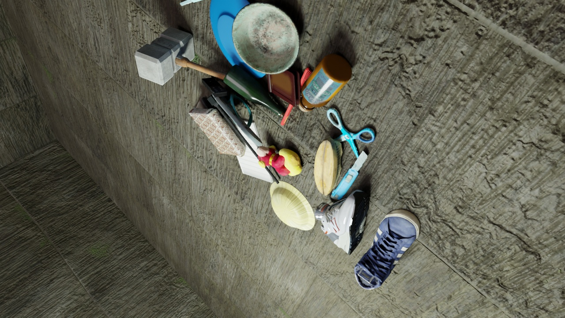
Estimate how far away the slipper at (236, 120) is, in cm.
108.8
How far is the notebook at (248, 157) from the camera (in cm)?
125.7
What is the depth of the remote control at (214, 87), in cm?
112.4
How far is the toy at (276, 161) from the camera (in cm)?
112.8
